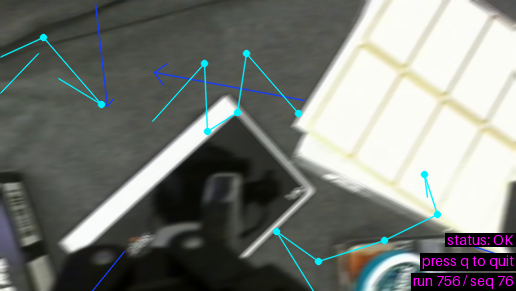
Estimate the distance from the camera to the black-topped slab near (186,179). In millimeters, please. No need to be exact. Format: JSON {"estimate_mm": 464}
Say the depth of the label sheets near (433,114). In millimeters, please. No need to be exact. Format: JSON {"estimate_mm": 495}
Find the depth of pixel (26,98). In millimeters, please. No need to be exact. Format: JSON {"estimate_mm": 456}
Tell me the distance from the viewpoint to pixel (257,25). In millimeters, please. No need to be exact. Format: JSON {"estimate_mm": 481}
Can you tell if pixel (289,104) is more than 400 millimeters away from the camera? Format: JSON {"estimate": true}
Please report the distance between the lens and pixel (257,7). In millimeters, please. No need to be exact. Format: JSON {"estimate_mm": 481}
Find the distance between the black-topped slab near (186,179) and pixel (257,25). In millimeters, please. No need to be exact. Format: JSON {"estimate_mm": 162}
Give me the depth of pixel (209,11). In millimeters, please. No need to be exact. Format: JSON {"estimate_mm": 476}
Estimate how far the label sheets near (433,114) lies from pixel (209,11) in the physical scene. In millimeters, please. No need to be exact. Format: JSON {"estimate_mm": 243}
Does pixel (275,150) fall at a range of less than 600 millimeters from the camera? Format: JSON {"estimate": true}
